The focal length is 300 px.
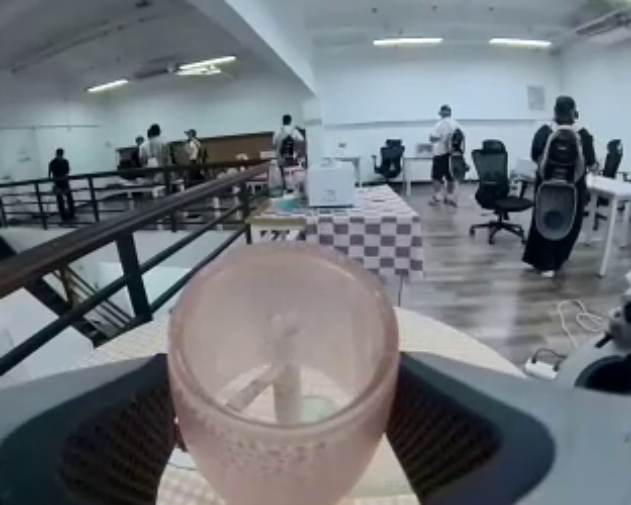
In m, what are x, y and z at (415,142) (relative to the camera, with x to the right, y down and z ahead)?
(2.125, -2.255, 6.016)

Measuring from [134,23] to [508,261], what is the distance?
20.105 feet

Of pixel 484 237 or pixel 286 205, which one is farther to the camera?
pixel 484 237

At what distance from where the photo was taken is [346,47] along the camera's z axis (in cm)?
540.9

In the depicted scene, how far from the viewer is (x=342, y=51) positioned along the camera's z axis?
17.870 ft

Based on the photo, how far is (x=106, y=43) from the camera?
154.13 inches

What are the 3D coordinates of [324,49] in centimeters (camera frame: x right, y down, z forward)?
(25.6, -413.8, 544.5)

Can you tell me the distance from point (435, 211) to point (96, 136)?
22.002ft

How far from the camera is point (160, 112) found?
17.446 ft

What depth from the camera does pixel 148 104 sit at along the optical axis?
5232mm

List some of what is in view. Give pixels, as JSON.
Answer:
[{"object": "pink cup", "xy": [282, 374]}]

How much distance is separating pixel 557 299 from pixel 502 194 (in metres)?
1.660

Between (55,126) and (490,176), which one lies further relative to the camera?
(55,126)

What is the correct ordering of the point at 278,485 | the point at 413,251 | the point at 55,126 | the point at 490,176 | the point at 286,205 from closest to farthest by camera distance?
the point at 278,485
the point at 413,251
the point at 286,205
the point at 490,176
the point at 55,126

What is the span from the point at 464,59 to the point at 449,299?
5631 mm

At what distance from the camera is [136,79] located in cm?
493.4

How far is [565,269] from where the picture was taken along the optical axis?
2.650m

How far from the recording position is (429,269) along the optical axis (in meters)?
2.935
